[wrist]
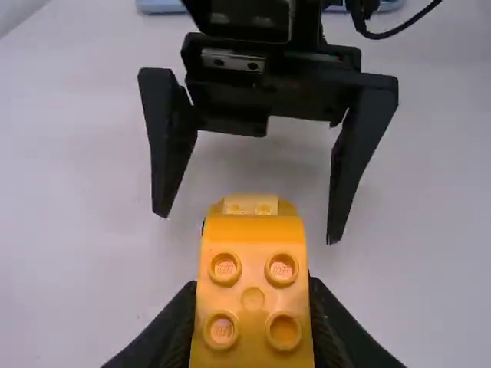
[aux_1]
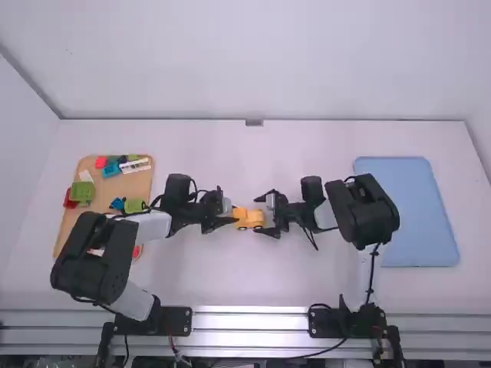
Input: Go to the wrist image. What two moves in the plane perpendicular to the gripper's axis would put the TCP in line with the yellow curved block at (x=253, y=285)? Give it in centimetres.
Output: Left by 0.0 cm, then up by 0.8 cm
